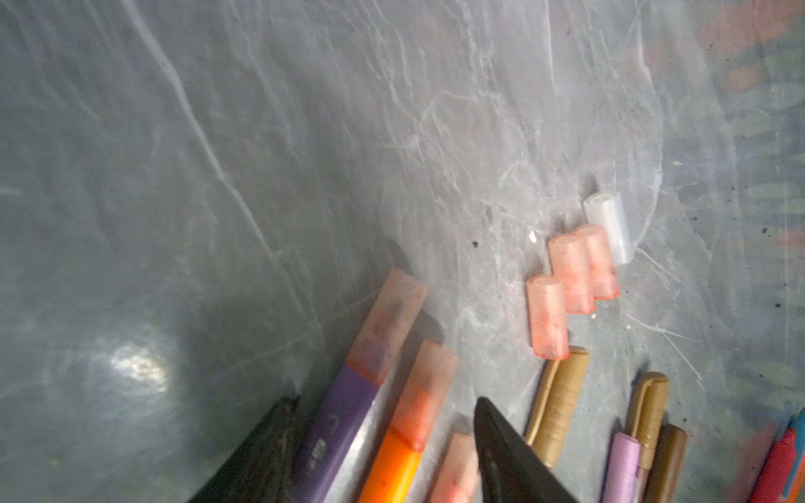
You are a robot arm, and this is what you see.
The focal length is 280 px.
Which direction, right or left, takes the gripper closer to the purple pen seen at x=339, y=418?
left
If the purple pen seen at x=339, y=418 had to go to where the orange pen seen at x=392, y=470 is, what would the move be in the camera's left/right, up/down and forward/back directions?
right: 0.018 metres / down: 0.024 metres / forward: 0.009 metres
